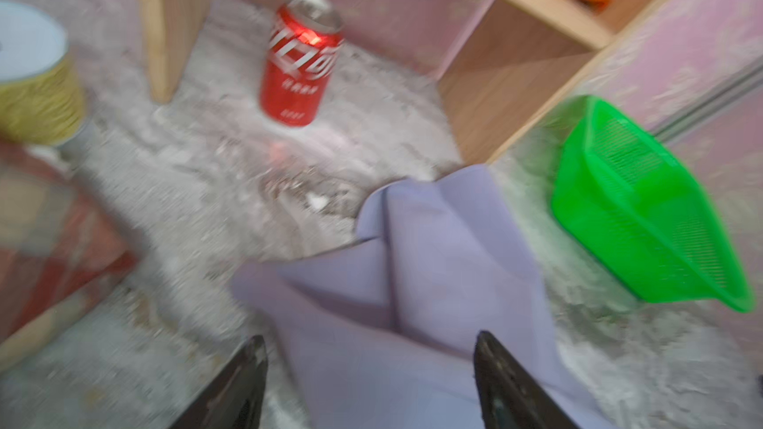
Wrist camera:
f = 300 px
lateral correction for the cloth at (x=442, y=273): right
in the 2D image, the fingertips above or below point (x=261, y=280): below
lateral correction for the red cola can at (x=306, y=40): left
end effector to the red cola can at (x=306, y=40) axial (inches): 8.6
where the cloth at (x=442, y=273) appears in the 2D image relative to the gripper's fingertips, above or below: above
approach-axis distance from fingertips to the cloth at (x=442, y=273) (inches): 5.8
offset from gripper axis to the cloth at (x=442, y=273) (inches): right: 2.5 / down: 4.4
